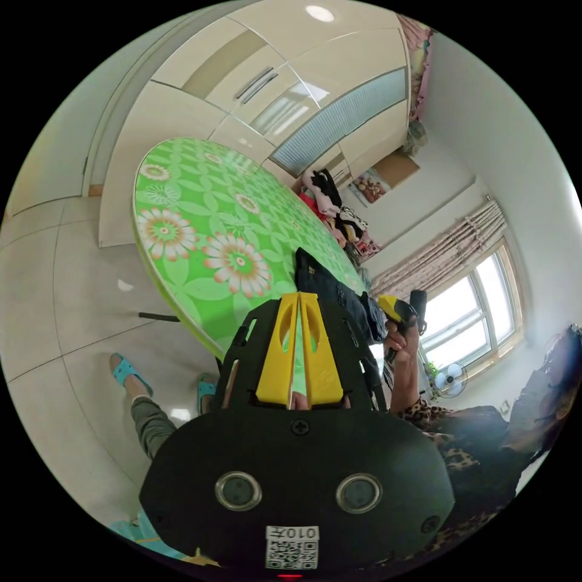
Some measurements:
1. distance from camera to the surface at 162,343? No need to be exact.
78cm
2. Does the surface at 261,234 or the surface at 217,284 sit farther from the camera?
the surface at 261,234
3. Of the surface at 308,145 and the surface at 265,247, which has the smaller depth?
the surface at 265,247
